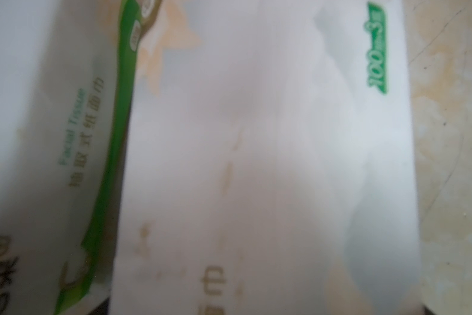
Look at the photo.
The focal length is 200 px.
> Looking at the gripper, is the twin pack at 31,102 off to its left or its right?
Left.
